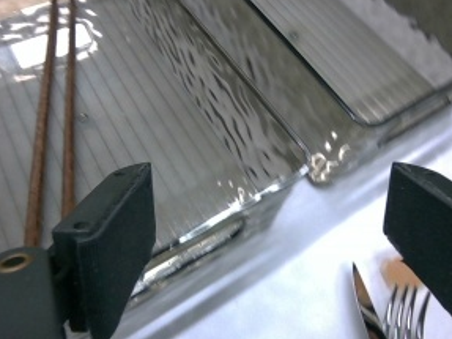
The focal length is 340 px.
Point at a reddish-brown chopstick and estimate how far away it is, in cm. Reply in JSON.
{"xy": [33, 204], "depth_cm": 19.7}
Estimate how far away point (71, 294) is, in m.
0.065
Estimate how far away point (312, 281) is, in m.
0.201
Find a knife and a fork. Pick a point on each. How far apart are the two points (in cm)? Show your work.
Knife: pixel (367, 320), depth: about 18.9 cm
Fork: pixel (405, 333), depth: about 19.1 cm
Difference across the image: about 2.4 cm
Depth difference = 19.1 - 18.9 = 0.2 cm
Total distance = sqrt(difference across the image^2 + depth difference^2) = sqrt(2.4^2 + 0.2^2) = 2.4 cm
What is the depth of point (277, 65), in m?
0.203
